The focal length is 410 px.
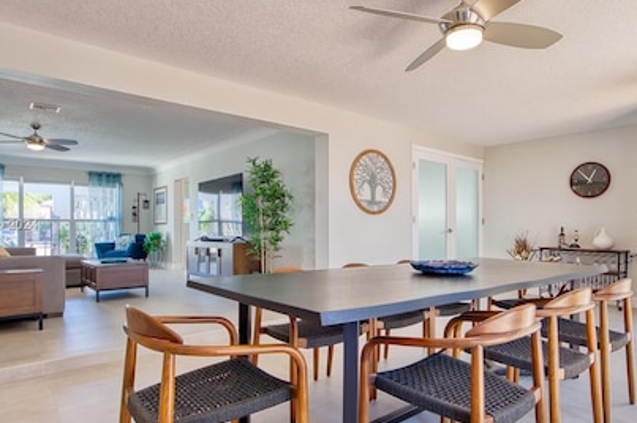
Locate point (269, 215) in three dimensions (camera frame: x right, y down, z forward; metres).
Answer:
(-0.64, 0.06, 5.59)

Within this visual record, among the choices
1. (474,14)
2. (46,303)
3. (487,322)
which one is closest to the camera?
(487,322)

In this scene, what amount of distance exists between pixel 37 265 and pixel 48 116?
2.22 metres

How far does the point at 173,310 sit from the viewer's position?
4.83m

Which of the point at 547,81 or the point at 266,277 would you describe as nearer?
the point at 266,277

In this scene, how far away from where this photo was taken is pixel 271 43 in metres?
2.99

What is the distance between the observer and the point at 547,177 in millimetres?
5908

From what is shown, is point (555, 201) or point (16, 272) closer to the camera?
point (16, 272)

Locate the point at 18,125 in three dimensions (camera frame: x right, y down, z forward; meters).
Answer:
(-4.17, -1.19, 6.04)

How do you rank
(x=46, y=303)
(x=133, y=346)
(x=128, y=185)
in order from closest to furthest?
(x=133, y=346)
(x=46, y=303)
(x=128, y=185)

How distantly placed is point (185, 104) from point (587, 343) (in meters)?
3.31

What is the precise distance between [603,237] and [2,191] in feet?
35.2

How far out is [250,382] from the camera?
150cm

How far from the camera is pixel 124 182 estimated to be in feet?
33.0

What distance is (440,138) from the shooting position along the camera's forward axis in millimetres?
5869

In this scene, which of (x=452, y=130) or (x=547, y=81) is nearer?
(x=547, y=81)

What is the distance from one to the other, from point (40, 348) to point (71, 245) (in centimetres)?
691

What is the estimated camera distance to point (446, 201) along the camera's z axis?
19.8ft

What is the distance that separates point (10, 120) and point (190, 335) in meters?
4.25

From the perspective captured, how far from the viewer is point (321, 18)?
2.61 meters

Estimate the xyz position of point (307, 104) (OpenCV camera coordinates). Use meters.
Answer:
(-0.10, -1.12, 4.37)

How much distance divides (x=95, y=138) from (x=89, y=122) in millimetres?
1106

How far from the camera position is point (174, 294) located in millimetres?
6015
